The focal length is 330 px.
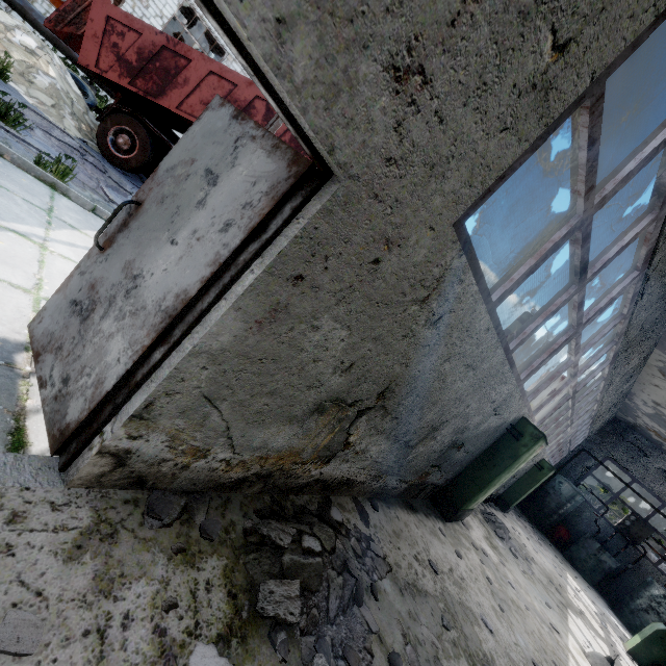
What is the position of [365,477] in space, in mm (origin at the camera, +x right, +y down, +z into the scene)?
(404, 1775, 4102)

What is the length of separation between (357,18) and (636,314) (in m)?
7.38

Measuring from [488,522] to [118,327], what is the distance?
1027 centimetres

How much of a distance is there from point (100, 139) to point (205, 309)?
9.57 meters

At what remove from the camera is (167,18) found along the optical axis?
682 inches

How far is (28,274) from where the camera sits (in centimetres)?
309

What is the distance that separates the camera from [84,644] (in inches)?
55.7

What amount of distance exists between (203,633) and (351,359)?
177cm

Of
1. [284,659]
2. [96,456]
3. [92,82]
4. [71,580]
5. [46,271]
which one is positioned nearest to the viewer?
[71,580]

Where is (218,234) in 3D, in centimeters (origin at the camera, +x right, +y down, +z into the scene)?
(-62, -53, 180)

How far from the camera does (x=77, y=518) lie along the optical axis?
5.77 ft

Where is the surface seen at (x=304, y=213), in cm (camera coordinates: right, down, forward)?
(-14, -58, 162)

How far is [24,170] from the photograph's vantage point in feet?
15.2

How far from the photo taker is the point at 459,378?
3699mm

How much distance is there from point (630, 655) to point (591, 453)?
9595 millimetres

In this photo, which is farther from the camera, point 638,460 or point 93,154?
point 638,460

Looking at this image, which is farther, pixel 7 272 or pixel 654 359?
pixel 654 359

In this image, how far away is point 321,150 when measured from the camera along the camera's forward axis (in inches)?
58.1

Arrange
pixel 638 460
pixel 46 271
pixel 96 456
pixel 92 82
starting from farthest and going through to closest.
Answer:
1. pixel 638 460
2. pixel 92 82
3. pixel 46 271
4. pixel 96 456

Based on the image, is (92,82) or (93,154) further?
(92,82)

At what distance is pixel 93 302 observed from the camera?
2.17m

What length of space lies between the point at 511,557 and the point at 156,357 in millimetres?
9851

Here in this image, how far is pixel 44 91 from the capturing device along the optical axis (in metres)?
7.90
